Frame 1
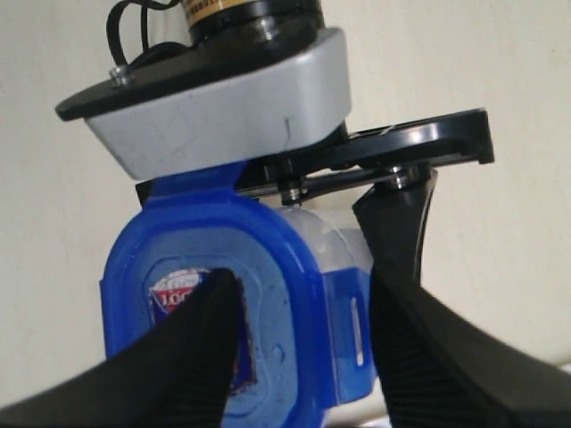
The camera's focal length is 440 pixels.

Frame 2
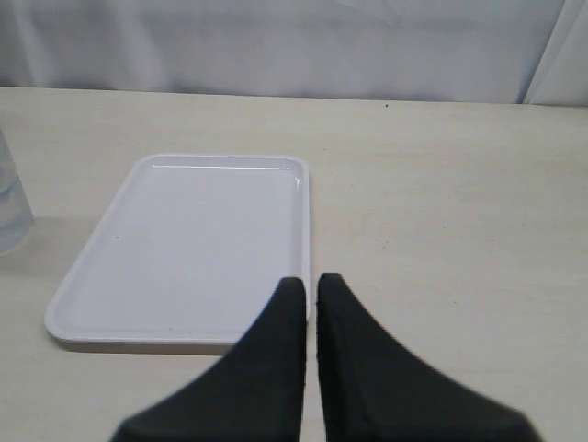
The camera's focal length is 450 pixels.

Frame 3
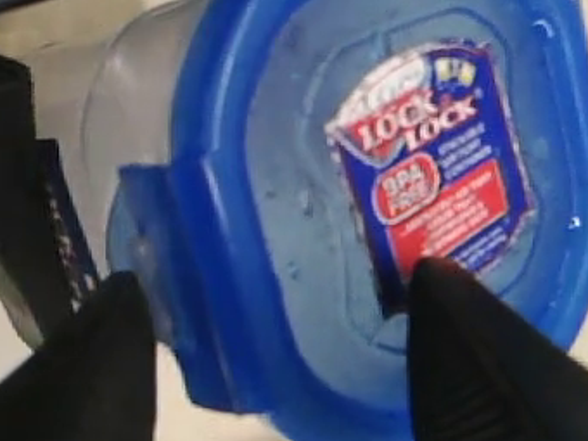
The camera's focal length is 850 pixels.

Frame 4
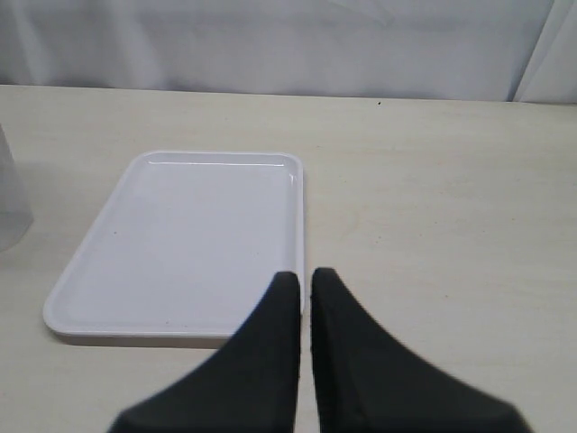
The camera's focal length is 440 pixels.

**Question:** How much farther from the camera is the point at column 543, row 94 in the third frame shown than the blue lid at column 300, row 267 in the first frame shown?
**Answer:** 2.2 centimetres

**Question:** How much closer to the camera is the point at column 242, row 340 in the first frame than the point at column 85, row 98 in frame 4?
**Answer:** 57.5 centimetres

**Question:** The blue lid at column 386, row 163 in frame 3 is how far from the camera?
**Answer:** 11.9 centimetres

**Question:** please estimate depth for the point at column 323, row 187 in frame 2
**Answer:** 51.2 centimetres

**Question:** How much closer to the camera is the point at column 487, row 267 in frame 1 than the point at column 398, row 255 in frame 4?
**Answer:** 13.9 centimetres

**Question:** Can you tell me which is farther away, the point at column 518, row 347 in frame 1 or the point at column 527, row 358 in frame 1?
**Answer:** the point at column 518, row 347 in frame 1

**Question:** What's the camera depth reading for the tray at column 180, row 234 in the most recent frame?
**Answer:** 42.9 centimetres

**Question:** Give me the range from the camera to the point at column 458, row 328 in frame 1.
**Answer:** 8.2 centimetres

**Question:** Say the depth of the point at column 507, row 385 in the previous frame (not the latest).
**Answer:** 8.5 centimetres

